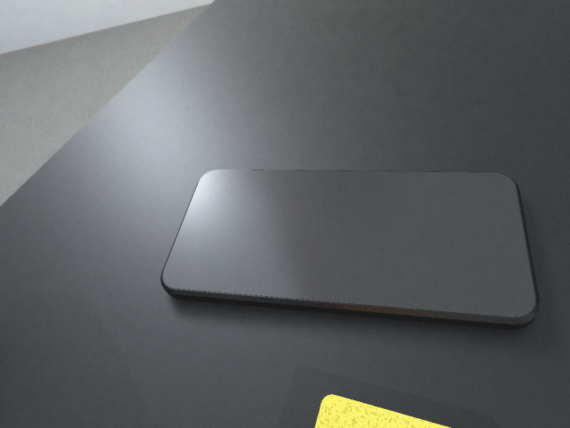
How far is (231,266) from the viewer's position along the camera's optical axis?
0.192m

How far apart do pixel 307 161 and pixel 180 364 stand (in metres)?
0.120

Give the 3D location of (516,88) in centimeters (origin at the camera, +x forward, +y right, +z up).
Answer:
(24.2, 12.8, 6.9)

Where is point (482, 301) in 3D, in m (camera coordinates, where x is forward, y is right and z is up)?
(0.162, 0.073, -0.033)

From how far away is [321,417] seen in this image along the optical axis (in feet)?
0.429

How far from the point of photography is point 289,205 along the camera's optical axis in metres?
0.208

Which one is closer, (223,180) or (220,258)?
(220,258)

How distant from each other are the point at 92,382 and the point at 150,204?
0.094 m

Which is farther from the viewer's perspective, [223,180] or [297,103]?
[297,103]

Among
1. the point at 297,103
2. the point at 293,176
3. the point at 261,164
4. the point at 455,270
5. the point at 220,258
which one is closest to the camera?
the point at 455,270

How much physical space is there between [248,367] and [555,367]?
0.361 feet

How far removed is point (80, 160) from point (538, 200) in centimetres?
25.5

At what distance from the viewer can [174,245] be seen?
8.07 inches

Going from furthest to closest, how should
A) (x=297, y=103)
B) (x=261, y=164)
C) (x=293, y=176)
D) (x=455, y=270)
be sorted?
(x=297, y=103), (x=261, y=164), (x=293, y=176), (x=455, y=270)

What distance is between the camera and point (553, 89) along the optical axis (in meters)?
0.236

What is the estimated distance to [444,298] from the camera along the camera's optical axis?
16.5 cm

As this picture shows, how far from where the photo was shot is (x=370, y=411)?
12.9cm

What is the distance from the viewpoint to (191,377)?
0.172 m

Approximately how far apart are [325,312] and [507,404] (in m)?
0.070

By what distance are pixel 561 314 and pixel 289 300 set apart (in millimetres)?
102

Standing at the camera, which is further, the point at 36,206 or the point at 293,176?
the point at 36,206

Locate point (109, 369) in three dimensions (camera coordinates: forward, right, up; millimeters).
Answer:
(181, -73, -65)

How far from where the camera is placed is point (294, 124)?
256mm
